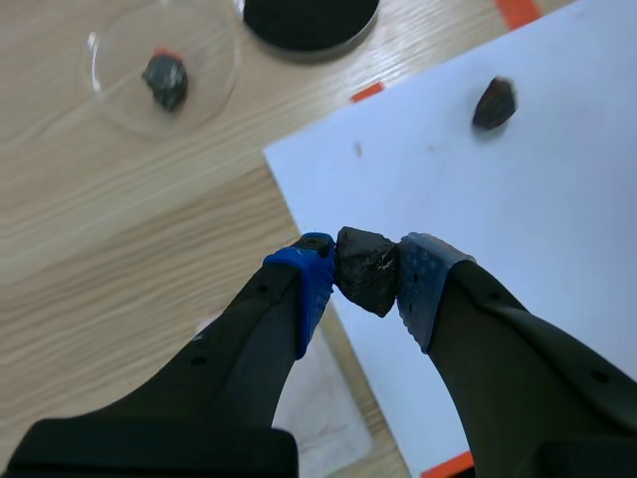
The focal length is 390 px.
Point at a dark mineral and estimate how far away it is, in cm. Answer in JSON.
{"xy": [363, 267], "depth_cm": 14.2}
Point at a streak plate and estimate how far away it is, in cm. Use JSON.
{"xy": [320, 410], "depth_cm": 20.3}
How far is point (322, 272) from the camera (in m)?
0.133
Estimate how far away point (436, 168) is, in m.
0.218
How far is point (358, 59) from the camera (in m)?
0.224
